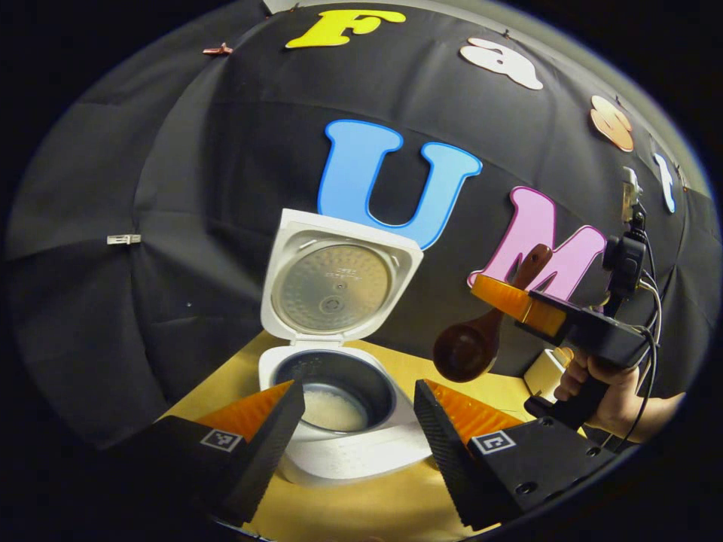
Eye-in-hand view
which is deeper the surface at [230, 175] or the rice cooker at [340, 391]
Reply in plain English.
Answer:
In this photo, of the surface at [230, 175] and the rice cooker at [340, 391], the more distant one is the surface at [230, 175].
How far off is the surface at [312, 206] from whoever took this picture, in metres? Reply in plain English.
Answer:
Looking through the camera, the surface at [312, 206] is about 0.519m away.
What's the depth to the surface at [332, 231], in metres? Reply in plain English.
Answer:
Measured from the camera, the surface at [332, 231] is 0.308m away.
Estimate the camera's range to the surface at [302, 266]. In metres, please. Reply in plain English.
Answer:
Relative to the camera, the surface at [302, 266] sits at a depth of 0.333m.
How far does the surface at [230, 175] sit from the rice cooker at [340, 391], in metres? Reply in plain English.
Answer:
Between the rice cooker at [340, 391] and the surface at [230, 175], the distance is 0.639m.
